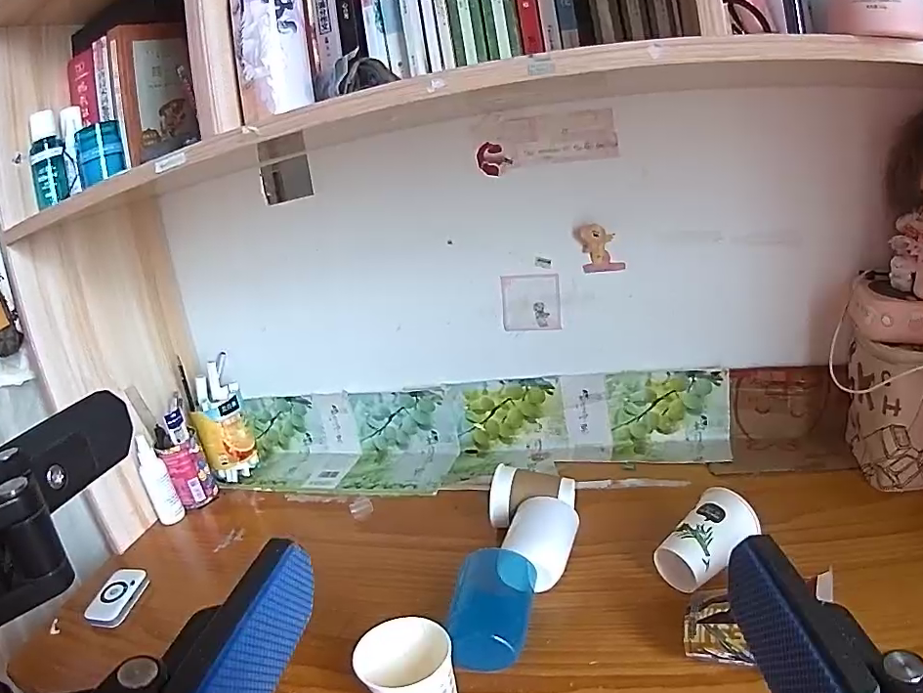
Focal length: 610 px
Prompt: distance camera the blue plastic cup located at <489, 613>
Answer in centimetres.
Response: 46.6 cm.

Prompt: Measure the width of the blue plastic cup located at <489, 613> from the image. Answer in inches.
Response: 2.6 in.

